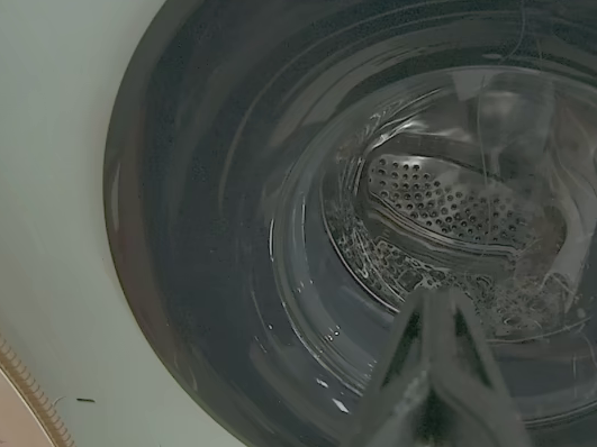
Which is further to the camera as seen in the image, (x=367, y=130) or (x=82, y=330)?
(x=82, y=330)

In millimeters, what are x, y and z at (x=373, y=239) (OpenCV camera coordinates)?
(58, 13, 427)

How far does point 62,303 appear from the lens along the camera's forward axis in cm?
51.7

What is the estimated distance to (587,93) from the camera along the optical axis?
0.291 meters

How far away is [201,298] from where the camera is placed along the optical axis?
1.398 ft

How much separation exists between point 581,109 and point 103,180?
12.10 inches

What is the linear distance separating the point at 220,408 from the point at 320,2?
1.038ft

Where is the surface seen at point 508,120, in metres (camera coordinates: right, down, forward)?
(0.130, -0.065, 0.334)

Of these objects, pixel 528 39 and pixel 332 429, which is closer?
pixel 528 39

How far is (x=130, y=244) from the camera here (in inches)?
16.30

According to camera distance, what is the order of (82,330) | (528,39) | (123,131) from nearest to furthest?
1. (528,39)
2. (123,131)
3. (82,330)

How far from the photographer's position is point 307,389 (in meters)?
0.454

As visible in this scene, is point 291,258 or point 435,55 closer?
point 435,55

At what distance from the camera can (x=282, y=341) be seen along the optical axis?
44.2 cm

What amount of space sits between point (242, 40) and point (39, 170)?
204mm

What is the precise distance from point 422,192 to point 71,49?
244 mm

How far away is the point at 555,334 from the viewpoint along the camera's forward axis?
39.9 cm

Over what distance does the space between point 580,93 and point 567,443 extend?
284 mm

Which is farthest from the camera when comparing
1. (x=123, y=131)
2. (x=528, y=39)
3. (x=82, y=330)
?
(x=82, y=330)

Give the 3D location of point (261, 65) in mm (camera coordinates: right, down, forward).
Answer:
(-19, -91, 345)

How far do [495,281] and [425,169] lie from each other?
106 millimetres

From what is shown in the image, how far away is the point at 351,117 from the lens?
14.31 inches

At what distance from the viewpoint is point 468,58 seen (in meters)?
0.311
